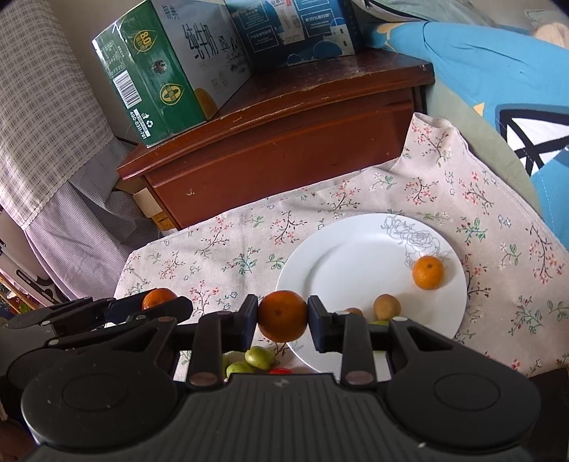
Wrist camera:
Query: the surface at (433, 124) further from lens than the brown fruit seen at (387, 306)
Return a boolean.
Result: true
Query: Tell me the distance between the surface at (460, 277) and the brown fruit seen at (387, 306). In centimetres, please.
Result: approx 9.0 centimetres
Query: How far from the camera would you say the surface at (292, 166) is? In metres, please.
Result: Looks like 0.386 metres.
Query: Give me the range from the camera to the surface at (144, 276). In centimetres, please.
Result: The surface at (144, 276) sits about 42.1 centimetres away.
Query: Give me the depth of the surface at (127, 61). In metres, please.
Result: The depth is 0.245 metres.
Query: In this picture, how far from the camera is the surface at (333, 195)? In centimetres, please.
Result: It's about 39.3 centimetres away.
